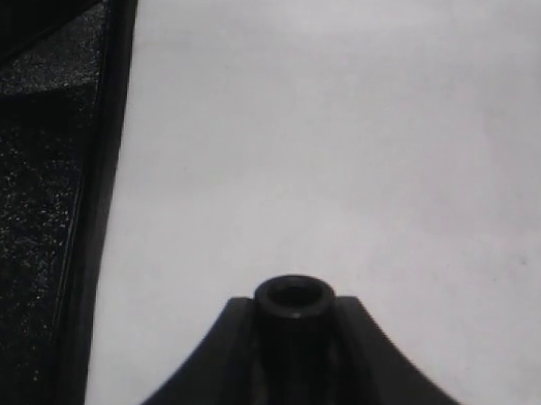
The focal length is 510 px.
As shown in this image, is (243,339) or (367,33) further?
(367,33)

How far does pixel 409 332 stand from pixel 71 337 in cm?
13.5

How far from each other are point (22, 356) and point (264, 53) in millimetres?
163

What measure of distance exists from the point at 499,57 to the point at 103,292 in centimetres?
20.9

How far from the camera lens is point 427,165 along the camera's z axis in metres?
0.225

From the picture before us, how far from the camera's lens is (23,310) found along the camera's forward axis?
20.4 centimetres

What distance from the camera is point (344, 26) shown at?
0.790 feet

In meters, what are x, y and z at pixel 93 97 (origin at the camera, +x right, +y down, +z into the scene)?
(-0.077, -0.046, 0.225)

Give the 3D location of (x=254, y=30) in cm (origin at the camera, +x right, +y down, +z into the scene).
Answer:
(-0.8, -8.2, 23.9)

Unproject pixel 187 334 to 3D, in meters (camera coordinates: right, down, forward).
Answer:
(-0.033, 0.053, 0.206)

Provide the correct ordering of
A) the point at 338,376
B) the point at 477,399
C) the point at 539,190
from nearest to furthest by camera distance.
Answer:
the point at 338,376 < the point at 477,399 < the point at 539,190

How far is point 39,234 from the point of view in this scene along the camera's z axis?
0.210 m

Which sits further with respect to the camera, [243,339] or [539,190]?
[539,190]

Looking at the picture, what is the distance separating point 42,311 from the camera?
20.4 cm

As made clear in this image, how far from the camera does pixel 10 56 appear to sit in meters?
0.227

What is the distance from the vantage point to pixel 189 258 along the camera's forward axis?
213mm

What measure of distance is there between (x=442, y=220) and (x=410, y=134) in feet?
0.136

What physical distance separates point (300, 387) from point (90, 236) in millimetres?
135

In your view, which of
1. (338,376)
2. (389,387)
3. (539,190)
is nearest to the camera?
(389,387)

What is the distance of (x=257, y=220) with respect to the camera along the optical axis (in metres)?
0.218

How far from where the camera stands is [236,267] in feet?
0.698

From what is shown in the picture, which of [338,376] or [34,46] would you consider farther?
[34,46]

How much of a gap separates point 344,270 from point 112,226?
99 millimetres
